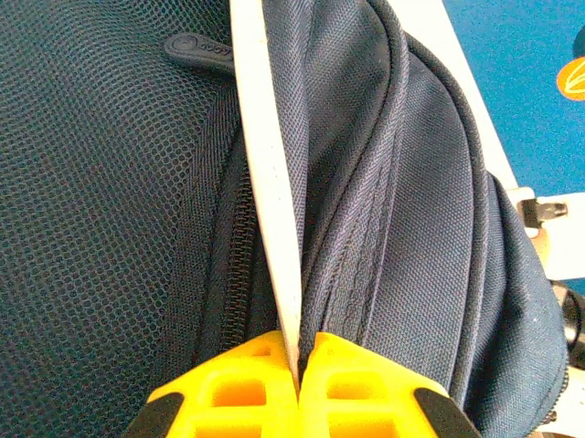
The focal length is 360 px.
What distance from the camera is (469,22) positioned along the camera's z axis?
60.9cm

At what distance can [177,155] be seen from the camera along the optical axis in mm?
126

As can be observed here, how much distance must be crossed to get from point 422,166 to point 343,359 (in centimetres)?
7.1

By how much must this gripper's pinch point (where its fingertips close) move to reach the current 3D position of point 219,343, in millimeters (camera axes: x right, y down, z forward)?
(-23, 2, 9)

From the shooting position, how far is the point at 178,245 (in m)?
0.118

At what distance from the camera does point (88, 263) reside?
116mm

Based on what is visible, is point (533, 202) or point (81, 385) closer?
point (81, 385)

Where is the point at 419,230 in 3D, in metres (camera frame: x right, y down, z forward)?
(0.038, 0.004, 0.110)

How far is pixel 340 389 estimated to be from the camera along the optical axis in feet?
0.232

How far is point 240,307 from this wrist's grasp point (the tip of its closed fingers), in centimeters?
2.1

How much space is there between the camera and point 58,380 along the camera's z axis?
10.5 cm

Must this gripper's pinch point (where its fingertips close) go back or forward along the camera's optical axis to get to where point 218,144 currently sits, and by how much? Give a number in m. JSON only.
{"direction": "forward", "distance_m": 0.031}

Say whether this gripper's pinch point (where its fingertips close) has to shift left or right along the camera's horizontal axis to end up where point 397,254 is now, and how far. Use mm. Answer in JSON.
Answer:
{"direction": "right", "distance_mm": 29}

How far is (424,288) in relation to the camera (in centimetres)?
10.4

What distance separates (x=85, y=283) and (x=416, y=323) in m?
0.102

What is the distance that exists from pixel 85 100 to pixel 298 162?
3.67 inches

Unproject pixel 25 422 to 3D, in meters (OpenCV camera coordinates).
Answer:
(-0.076, 0.059, 0.102)

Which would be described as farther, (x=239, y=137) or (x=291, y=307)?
(x=239, y=137)

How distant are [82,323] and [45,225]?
0.036 m

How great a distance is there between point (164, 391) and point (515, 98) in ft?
2.322

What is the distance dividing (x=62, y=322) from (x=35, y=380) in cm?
1.7

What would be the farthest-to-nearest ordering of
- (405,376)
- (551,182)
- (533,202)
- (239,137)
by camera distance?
(551,182)
(533,202)
(239,137)
(405,376)

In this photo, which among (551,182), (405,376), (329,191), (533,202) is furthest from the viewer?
(551,182)

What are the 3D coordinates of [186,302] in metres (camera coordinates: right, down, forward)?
(-0.033, 0.027, 0.111)

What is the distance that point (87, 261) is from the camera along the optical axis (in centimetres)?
11.6

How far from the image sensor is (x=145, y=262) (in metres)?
0.117

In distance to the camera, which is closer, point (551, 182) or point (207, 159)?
point (207, 159)
